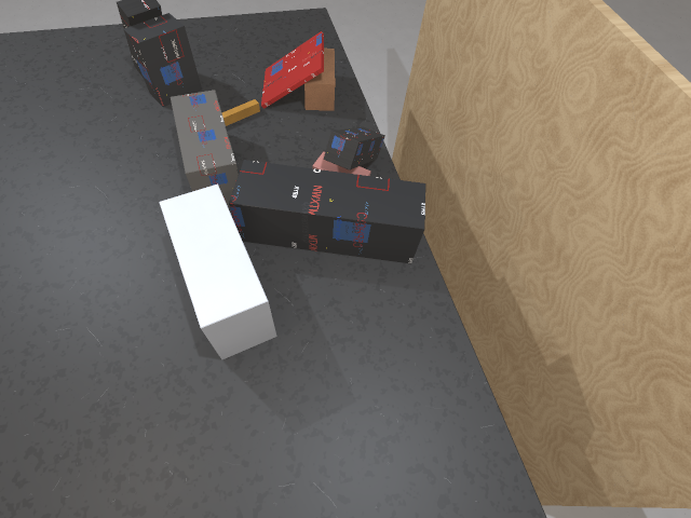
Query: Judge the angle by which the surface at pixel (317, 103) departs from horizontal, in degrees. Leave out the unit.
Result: 90
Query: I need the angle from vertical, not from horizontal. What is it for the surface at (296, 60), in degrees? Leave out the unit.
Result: 54
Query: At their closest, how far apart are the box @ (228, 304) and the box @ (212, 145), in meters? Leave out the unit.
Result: 0.049
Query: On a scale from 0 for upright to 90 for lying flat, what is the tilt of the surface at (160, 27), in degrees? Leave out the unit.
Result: 90
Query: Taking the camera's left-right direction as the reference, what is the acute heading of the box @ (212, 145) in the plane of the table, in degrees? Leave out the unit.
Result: 71
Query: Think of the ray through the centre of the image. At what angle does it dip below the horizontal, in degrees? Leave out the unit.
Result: 59
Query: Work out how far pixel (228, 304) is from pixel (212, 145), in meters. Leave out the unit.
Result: 0.261
